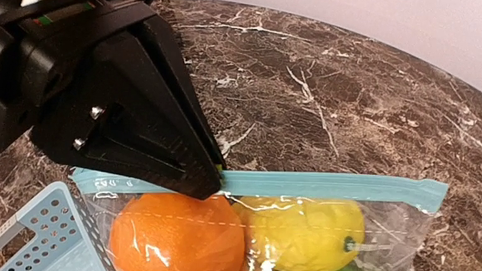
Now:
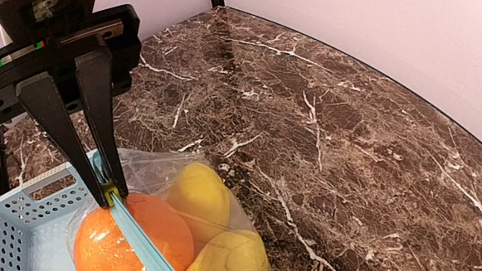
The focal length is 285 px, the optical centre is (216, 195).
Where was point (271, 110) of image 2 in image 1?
[257, 95]
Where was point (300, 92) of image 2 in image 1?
[284, 68]
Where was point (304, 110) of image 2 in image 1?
[295, 88]
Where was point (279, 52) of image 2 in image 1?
[244, 30]
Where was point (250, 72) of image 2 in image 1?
[218, 57]
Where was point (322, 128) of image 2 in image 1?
[322, 105]
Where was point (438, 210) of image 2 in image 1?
[469, 174]
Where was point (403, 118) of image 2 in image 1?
[403, 79]
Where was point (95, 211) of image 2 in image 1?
moved
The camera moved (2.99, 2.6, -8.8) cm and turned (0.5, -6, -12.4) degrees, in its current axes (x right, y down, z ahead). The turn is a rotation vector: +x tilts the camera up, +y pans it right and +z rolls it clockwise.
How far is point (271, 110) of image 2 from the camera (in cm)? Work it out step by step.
Same point in image 1: (257, 95)
Lens distortion: too large to triangulate
Depth ≈ 44.0 cm
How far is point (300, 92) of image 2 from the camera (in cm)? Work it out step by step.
Same point in image 1: (284, 68)
Lens distortion: too large to triangulate
Depth ≈ 45.2 cm
